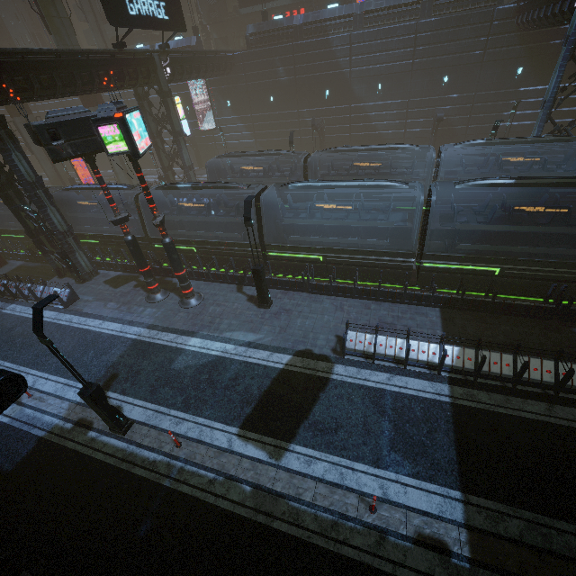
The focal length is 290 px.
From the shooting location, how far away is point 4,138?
14742 millimetres

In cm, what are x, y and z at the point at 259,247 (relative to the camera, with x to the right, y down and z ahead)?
(-166, -234, 1684)

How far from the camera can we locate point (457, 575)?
6766 millimetres

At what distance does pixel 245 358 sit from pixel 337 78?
104ft

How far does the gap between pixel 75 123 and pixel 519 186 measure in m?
18.3

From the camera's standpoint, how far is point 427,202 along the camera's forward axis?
46.2ft

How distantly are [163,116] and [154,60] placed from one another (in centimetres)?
450

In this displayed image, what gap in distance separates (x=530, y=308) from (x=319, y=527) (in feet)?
39.4

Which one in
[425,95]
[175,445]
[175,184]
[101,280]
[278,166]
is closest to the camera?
[175,445]

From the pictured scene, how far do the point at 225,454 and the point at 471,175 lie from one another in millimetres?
19526

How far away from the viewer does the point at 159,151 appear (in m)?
27.5

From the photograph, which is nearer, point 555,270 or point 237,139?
point 555,270

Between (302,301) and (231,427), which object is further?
(302,301)

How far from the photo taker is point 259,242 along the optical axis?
16.6m

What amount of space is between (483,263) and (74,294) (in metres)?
22.7

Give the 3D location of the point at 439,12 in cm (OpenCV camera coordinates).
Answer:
(1358, -2469, 2578)

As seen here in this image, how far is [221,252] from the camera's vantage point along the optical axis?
17953mm

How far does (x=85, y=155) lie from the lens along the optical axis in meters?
12.4

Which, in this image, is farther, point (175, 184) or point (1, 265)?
point (1, 265)

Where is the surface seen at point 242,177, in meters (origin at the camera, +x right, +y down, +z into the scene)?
(-3.73, -9.04, 23.62)

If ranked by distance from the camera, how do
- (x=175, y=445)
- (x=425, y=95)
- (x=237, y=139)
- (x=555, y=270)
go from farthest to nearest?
1. (x=237, y=139)
2. (x=425, y=95)
3. (x=555, y=270)
4. (x=175, y=445)

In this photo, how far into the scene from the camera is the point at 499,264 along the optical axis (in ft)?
43.1

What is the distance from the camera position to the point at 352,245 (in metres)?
16.7
